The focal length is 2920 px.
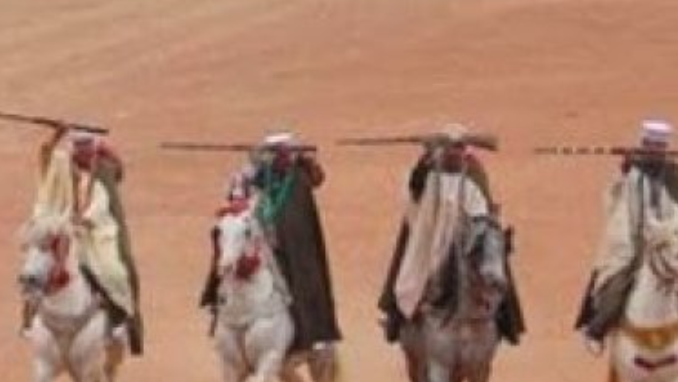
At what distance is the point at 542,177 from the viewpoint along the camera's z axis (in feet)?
92.4

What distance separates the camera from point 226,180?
2839 cm

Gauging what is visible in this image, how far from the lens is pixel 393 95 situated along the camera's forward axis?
112 ft

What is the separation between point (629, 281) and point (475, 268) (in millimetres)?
865

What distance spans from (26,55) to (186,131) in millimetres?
7879

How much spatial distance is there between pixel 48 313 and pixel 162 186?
36.5ft

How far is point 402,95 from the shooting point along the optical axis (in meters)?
34.2

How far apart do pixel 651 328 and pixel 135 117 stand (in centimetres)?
1699

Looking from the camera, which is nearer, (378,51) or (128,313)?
(128,313)

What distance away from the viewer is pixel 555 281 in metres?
23.5

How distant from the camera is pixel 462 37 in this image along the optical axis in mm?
39941

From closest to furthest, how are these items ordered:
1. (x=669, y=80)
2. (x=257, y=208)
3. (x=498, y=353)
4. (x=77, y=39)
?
(x=257, y=208), (x=498, y=353), (x=669, y=80), (x=77, y=39)

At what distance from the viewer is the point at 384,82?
35.3 meters

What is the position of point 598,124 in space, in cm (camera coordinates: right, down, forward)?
(279, -71, 3164)

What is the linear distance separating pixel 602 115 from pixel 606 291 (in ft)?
52.2

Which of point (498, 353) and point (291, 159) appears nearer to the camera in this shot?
point (291, 159)

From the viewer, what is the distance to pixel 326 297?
56.6 feet

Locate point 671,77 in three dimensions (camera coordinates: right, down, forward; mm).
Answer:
(3972, -1360, 35233)

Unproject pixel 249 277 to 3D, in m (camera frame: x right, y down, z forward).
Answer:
(-0.51, 0.50, 16.85)

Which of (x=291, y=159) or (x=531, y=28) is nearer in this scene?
(x=291, y=159)

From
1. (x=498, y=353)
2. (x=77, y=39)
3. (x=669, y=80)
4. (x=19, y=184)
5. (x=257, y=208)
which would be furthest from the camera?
(x=77, y=39)

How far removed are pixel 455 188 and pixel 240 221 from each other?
48.9 inches

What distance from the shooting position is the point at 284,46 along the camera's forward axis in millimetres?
39451
